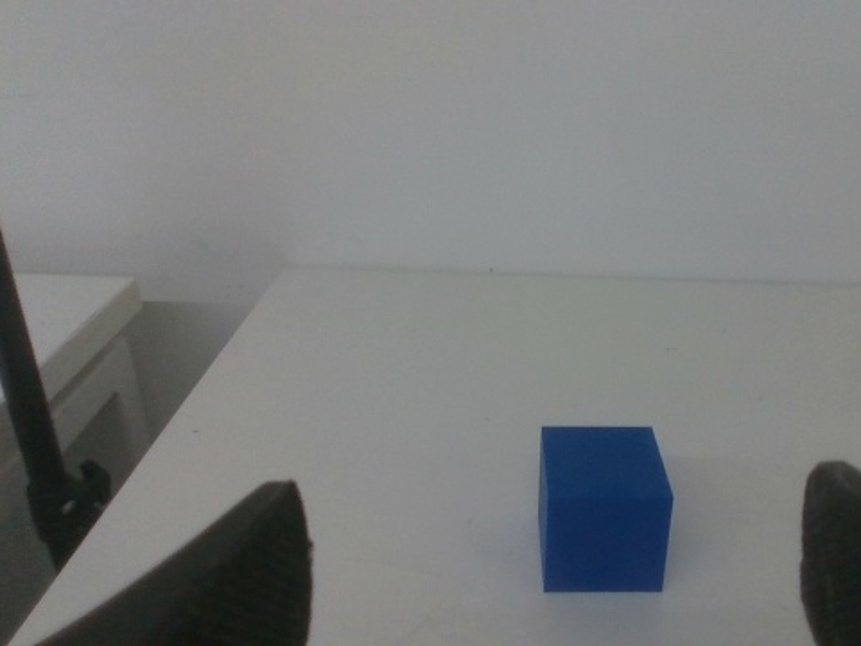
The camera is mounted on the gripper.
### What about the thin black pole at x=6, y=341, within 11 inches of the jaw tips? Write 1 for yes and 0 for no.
0

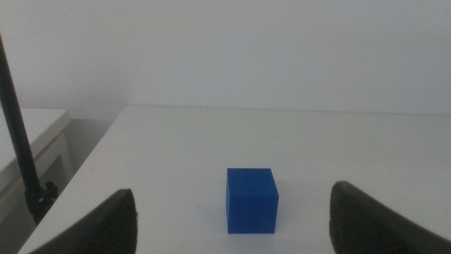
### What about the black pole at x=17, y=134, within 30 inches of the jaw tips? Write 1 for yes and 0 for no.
1

